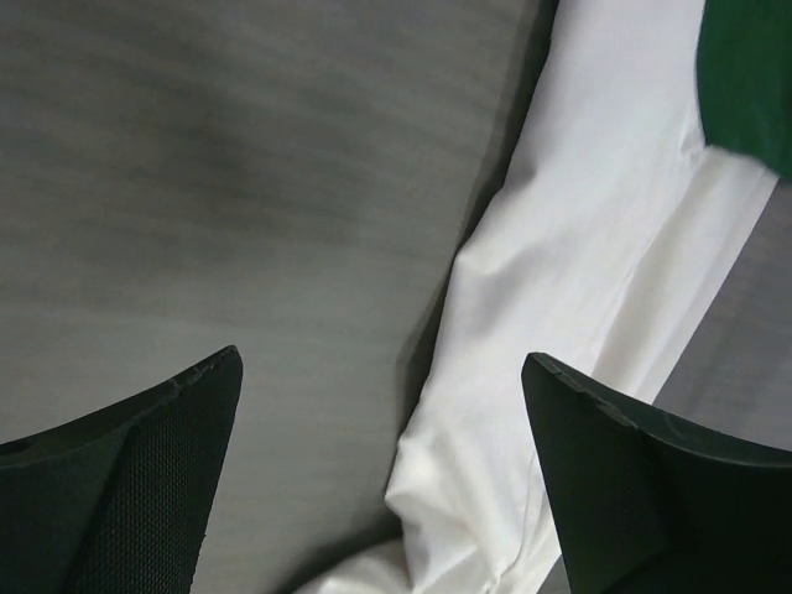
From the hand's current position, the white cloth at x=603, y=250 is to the right.
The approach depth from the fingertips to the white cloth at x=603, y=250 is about 8.5 cm.
